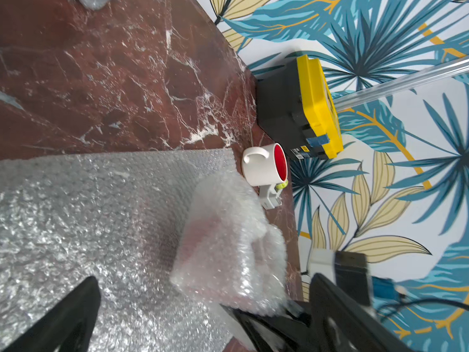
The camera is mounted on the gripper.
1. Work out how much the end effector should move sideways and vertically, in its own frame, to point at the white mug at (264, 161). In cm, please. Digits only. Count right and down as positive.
[+13.3, +11.7]
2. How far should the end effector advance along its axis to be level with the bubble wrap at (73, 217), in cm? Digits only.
9.7
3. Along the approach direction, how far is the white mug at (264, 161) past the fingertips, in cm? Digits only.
34.8
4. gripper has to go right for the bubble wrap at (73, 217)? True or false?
false
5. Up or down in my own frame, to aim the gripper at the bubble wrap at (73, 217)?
down
